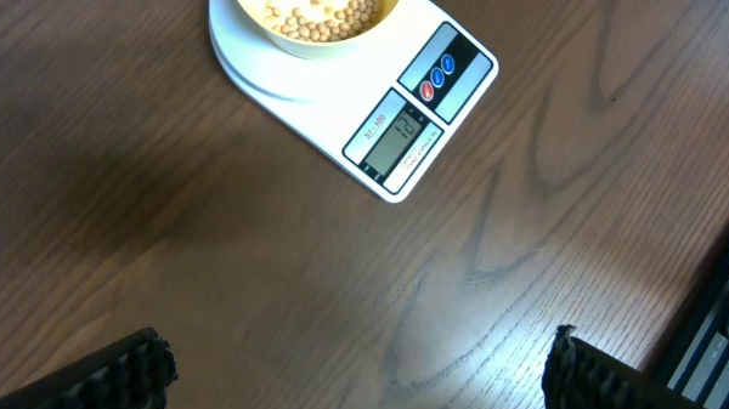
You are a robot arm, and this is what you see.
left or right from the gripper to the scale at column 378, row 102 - right
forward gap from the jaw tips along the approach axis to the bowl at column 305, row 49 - 210 mm
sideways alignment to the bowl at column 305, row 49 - left by 37 mm
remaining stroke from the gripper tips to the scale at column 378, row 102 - 246 mm
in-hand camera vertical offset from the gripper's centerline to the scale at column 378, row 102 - up by 18 mm
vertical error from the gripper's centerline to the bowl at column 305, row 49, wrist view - up by 59 mm
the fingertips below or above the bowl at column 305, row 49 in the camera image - below
